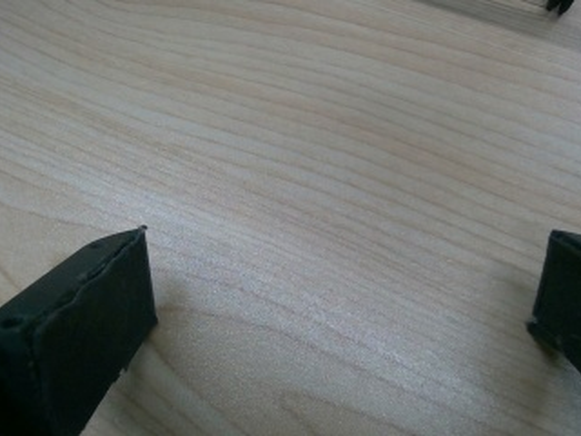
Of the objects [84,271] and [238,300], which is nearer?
[84,271]

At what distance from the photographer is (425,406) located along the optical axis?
0.272ft

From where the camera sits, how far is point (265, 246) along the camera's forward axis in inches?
3.98

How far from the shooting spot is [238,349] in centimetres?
9.0

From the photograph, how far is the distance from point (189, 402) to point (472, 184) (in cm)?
9.0

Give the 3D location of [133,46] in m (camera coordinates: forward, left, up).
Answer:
(0.137, 0.054, 0.059)

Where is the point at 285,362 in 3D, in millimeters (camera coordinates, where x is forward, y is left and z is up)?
(88, 1, -32)

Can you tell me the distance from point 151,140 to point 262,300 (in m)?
0.059

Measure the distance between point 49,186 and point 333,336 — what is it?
87 mm

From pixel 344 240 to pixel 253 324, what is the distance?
3.1 cm

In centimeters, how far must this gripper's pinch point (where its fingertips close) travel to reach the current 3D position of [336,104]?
4.5

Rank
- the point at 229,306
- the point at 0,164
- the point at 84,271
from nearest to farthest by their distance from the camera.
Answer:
the point at 84,271 → the point at 229,306 → the point at 0,164

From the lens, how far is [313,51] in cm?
13.3

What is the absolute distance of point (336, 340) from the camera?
0.090 metres

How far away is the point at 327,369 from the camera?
3.43 inches

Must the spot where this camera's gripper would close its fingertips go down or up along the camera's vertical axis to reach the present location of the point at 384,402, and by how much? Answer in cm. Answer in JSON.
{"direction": "down", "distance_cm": 3.1}

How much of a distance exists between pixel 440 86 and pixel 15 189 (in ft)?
0.424

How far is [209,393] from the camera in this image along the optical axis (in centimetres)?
8.6

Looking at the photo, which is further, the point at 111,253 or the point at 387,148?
the point at 387,148

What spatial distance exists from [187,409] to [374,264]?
5.4 cm

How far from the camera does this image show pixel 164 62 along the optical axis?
132 mm

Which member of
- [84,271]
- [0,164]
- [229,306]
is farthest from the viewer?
[0,164]

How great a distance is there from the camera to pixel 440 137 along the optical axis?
0.115 m

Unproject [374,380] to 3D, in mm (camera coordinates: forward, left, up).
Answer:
(86, -19, -36)

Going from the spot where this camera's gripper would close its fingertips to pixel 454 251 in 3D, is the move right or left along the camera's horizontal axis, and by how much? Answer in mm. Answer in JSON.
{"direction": "right", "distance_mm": 28}

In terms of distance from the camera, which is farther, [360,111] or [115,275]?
[360,111]

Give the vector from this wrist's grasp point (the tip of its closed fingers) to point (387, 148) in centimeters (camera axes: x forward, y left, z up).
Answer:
(0.2, -1.4, 2.9)
